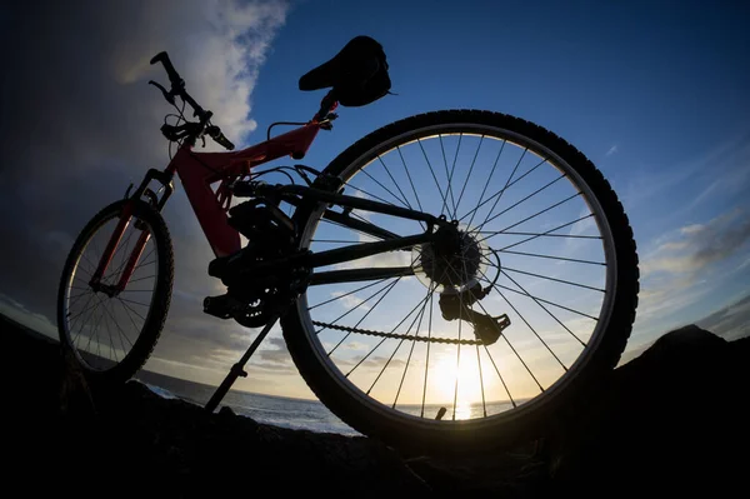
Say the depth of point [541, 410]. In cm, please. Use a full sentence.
Looking through the camera, point [541, 410] is about 71 cm away.

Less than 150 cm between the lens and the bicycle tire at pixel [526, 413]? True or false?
true

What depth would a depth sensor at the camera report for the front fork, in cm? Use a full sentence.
The z-distance from the camera to the front fork is 114 cm.

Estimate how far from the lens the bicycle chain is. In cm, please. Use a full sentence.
Along the camera's viewing axis, the bicycle chain is 89 cm out.

